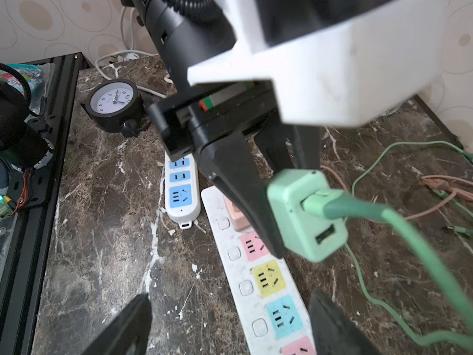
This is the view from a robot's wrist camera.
Ignoring left-right and up-down, how far ahead of the fingers along the gripper's pointing direction is the mint green plug at (312, 225), in mm? 28
How far left or right should I steer the arm to line up with the pink socket at (253, 247), in mm? Positive means left. -31
what's the forward distance to the pink socket at (253, 247) from the fingertips along the gripper's axis
I need it in mm. 171
